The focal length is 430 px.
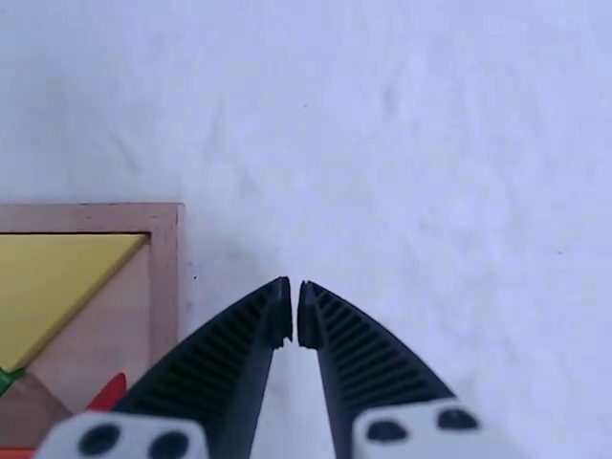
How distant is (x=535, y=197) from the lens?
0.15 m

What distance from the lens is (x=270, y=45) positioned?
15.4 cm

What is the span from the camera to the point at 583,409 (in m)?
0.15

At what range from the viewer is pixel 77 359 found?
16.0 centimetres

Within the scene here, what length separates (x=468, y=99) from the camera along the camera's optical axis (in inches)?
5.84

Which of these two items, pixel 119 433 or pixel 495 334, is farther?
pixel 495 334

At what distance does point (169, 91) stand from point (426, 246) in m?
0.11

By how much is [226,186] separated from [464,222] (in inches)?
3.32

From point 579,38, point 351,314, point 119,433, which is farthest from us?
point 579,38

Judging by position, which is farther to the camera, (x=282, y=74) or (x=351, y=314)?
(x=282, y=74)

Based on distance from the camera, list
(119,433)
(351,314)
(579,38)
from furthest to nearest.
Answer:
1. (579,38)
2. (351,314)
3. (119,433)

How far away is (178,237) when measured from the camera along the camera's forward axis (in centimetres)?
14.9

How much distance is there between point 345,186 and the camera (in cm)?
15.3

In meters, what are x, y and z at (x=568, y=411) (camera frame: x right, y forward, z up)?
(0.092, 0.149, -0.065)

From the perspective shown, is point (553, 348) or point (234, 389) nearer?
point (234, 389)

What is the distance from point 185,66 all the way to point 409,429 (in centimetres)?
13.7

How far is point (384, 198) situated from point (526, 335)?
0.07 metres

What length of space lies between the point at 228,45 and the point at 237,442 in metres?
0.13

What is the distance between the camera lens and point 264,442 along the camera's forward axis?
0.520 ft

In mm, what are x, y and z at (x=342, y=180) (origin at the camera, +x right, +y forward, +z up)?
(15, 153, 15)

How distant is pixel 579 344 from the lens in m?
0.15

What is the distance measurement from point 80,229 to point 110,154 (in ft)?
0.10

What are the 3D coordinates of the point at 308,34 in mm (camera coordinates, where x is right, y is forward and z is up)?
(3, 152, 66)
